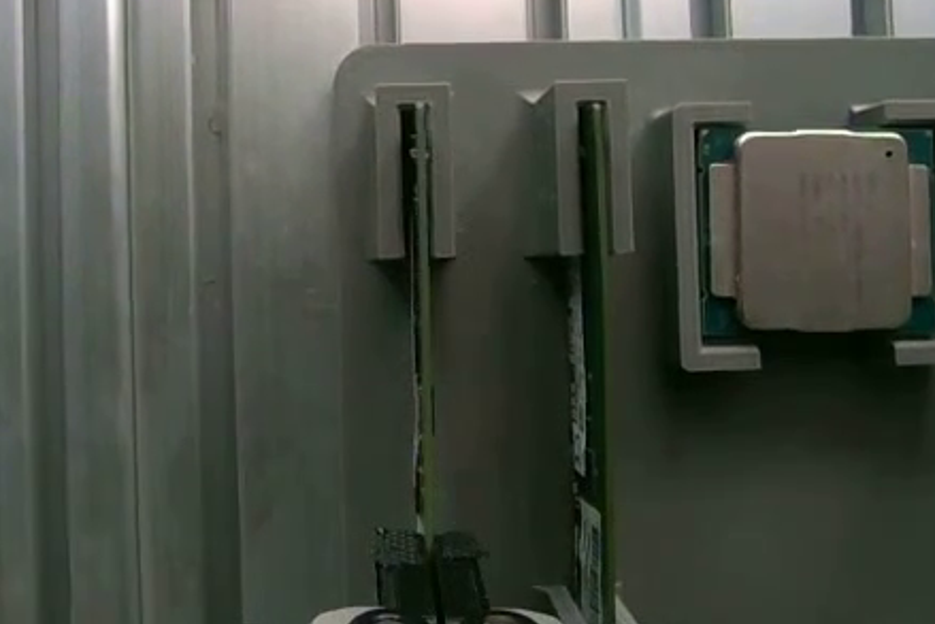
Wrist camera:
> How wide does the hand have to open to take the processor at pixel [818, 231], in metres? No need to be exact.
~0.05 m
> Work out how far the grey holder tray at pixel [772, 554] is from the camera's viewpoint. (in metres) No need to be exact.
~0.19 m
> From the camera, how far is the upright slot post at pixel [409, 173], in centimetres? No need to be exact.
~17 cm
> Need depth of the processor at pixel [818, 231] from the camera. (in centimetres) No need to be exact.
~18 cm
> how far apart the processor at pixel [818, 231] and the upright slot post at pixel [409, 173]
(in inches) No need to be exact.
~3 in
